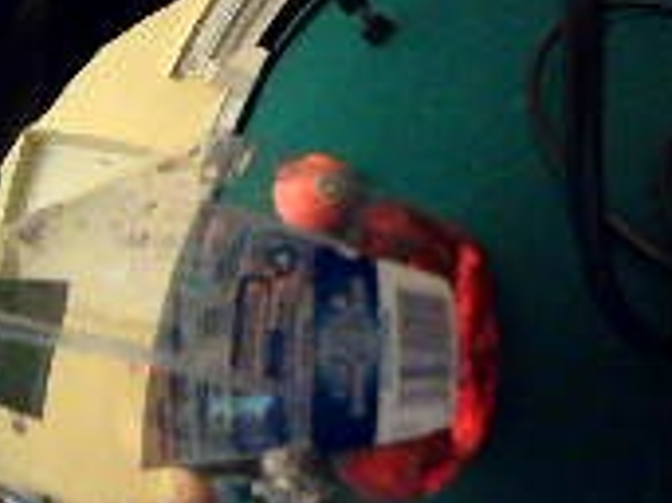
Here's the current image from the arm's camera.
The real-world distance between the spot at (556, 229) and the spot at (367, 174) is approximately 16 cm.
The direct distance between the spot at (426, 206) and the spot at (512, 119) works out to 7 cm.
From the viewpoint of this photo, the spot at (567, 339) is 8 cm away.
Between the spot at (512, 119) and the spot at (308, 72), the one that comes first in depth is the spot at (512, 119).
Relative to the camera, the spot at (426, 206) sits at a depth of 17 cm.
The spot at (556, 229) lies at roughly 10 cm from the camera.
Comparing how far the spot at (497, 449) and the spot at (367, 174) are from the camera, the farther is the spot at (367, 174).
